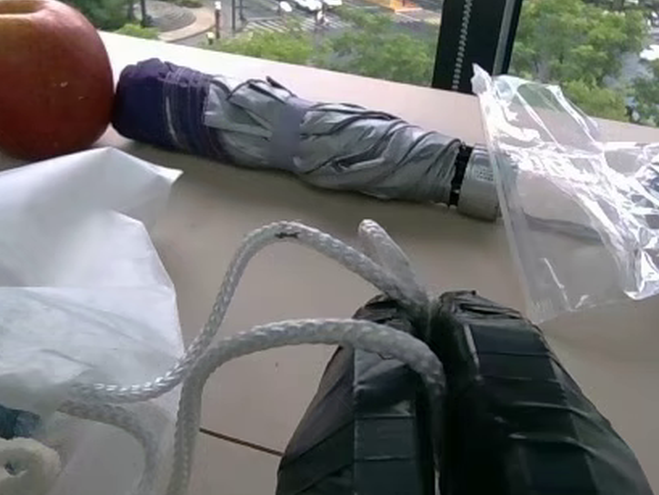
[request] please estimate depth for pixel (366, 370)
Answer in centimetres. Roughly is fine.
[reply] Around 7 centimetres.
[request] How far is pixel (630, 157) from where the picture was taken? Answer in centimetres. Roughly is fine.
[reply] It's 33 centimetres away.
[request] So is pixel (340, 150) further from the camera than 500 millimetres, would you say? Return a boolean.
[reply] false
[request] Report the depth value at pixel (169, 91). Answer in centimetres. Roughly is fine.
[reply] Estimated at 36 centimetres.
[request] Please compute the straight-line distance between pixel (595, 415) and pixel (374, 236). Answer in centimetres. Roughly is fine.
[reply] Best guess: 5 centimetres.
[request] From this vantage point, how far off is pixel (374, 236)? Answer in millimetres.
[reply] It's about 102 millimetres away.
